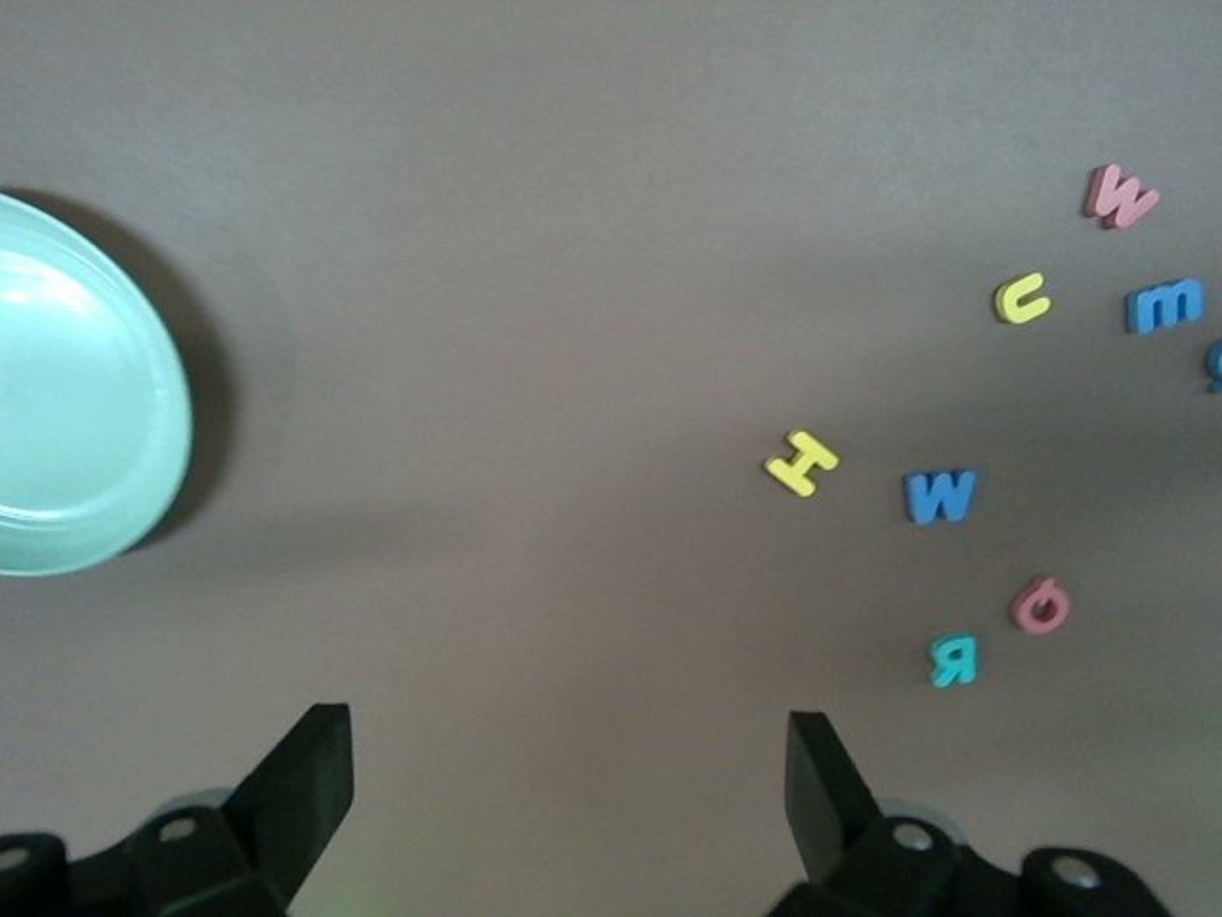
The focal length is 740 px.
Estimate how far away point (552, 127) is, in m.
0.369
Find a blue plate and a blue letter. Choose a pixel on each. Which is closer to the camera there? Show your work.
Blue plate: pixel (96, 402), depth ≈ 38.9 cm
Blue letter: pixel (940, 491), depth ≈ 43.9 cm
Depths: 38.9 < 43.9
Answer: blue plate
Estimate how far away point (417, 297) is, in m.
0.389
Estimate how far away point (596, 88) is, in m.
0.365
